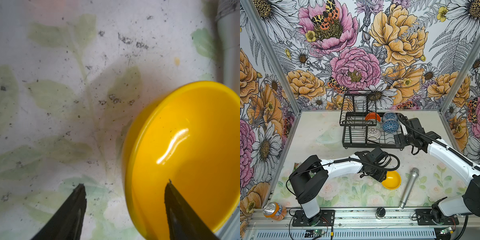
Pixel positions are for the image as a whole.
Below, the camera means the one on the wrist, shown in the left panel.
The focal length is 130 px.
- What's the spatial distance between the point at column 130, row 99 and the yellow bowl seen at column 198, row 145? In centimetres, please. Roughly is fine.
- roughly 8cm
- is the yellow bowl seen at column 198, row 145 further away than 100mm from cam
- yes
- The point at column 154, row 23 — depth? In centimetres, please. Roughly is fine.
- roughly 13cm
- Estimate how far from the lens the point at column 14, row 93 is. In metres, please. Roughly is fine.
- roughly 0.10m
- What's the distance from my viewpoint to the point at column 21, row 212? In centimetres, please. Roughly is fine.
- roughly 12cm
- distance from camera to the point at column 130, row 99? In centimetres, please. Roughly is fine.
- roughly 13cm
